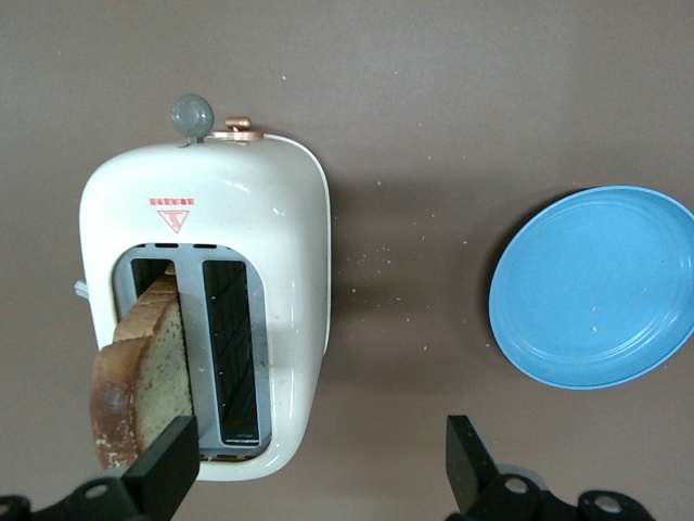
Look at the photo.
Operator: Camera distance of the spot at (x=671, y=457)?
Robot: 46 cm
Operator: Tell me which of the white toaster located at (x=271, y=251) and the blue plate located at (x=598, y=288) sits nearer to the lens.
Robot: the white toaster
Operator: Looking at this photo, what's the depth of the spot at (x=438, y=485)?
Robot: 48 cm
Operator: So how far away from us is the spot at (x=49, y=241) in this picture?
Robot: 40 cm
Operator: what's the gap in depth from the spot at (x=301, y=142) to the spot at (x=487, y=375)
Robot: 7 cm
Operator: Estimate depth: the spot at (x=525, y=437).
Robot: 46 cm
